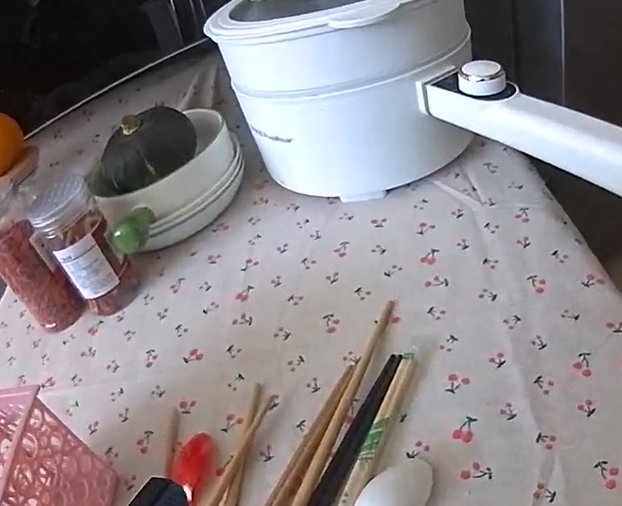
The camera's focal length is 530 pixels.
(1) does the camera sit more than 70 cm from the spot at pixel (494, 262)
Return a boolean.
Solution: False
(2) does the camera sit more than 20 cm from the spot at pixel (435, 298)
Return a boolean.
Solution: True
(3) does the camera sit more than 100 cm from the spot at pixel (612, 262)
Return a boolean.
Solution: False
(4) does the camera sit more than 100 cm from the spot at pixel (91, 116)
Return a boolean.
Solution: False
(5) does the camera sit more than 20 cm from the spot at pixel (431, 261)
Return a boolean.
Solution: True
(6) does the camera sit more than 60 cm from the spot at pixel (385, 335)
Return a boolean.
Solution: False
